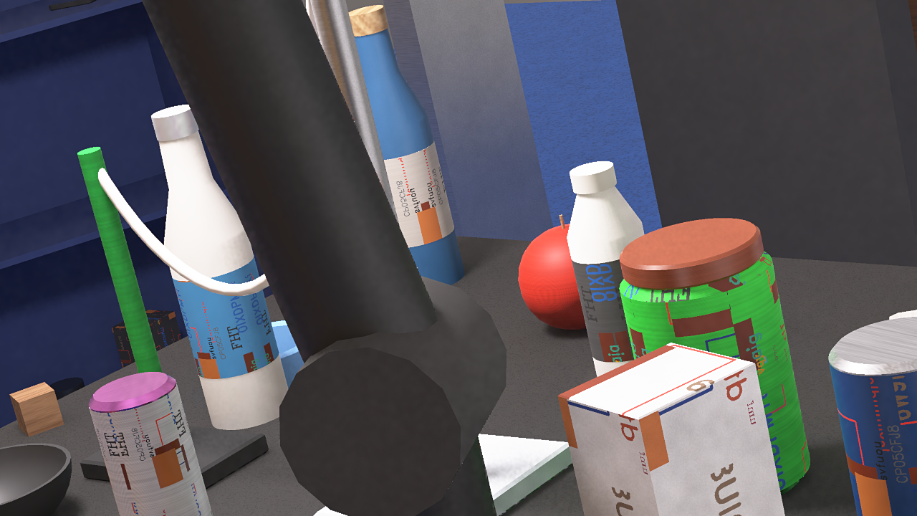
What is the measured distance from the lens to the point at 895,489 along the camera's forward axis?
1.193m

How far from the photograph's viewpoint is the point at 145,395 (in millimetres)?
1319

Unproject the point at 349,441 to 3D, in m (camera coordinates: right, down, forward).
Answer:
(-0.054, 0.091, 1.125)

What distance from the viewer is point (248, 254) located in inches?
63.58

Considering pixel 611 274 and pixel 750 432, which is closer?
pixel 750 432

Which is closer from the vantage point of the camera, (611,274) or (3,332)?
(611,274)

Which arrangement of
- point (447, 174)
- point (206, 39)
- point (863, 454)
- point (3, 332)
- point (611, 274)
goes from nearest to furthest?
point (206, 39) < point (863, 454) < point (611, 274) < point (3, 332) < point (447, 174)

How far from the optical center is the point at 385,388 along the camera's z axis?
43.72 inches

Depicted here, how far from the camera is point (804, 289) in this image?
164.9 centimetres

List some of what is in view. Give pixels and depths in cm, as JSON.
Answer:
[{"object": "block", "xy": [36, 409], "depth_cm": 171.8}]

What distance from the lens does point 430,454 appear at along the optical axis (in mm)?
1116

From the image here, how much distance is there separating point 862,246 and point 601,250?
160.4 centimetres

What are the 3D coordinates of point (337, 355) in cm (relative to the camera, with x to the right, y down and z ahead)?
(-5.9, 4.7, 111.1)

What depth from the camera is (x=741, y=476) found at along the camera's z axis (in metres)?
1.153

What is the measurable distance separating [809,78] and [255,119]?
6.603ft

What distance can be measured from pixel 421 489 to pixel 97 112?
2.517 meters

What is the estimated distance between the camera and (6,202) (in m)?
3.525

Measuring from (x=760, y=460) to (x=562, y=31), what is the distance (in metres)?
6.117
